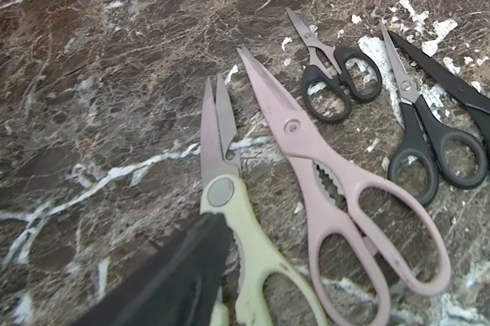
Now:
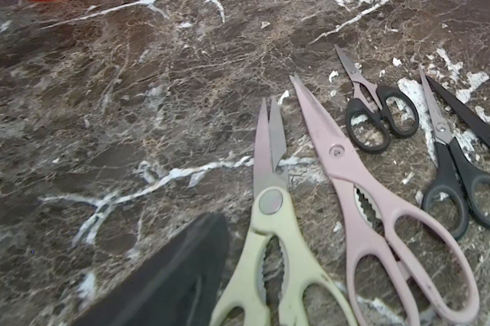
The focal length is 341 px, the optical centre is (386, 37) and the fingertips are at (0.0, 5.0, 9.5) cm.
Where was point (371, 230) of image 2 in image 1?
[334, 207]
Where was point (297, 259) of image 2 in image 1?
[253, 250]
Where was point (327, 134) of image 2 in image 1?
[281, 109]
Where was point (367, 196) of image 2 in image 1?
[327, 171]
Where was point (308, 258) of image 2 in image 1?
[265, 248]
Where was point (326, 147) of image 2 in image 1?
[281, 123]
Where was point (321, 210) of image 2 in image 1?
[279, 192]
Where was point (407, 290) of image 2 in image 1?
[374, 266]
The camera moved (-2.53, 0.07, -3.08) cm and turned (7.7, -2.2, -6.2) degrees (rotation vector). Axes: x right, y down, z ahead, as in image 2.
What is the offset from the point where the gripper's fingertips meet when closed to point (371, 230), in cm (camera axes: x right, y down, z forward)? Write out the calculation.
Same point in image 1: (334, 207)
Lens distortion: small
Without the rotation = (334, 207) rotated by (-7.7, 2.2, 6.2) degrees = (322, 261)
Shift in x = 322 - 371 = -49 px
Pixels from centre = 322 - 386 = -64 px
Depth = (focal length × move right - pixels from centre × move ahead) / shift = (341 × (-2.53) - (-64) × (-3.08)) / (-49) = (-862.73 - 197.12) / (-49) = -1059.85 / (-49) = 21.6 cm
Right of the camera ≈ -0.9 cm
Down from the camera ≈ 11.5 cm
From the fingertips = (right, down, depth) - fingertips = (-0.9, 11.5, 21.6) - (0.0, 5.0, 9.5) = (-0.9, 6.5, 12.1) cm
Between the fingers? no
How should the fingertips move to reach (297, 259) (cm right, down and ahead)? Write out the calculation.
Same point in image 1: (253, 250)
Lens distortion: small
Without the rotation = (253, 250) rotated by (-7.7, 2.2, 6.2) degrees = (229, 299)
Shift in x = 229 - 297 = -68 px
Pixels from centre = 229 - 386 = -157 px
Depth = (focal length × move right - pixels from centre × move ahead) / shift = (341 × (-2.53) - (-157) × (-3.08)) / (-68) = (-862.73 - 483.56) / (-68) = -1346.29 / (-68) = 19.8 cm
Right of the camera ≈ -5.2 cm
Down from the camera ≈ 12.1 cm
From the fingertips = (right, down, depth) - fingertips = (-5.2, 12.1, 19.8) - (0.0, 5.0, 9.5) = (-5.2, 7.1, 10.3) cm
Between the fingers? no
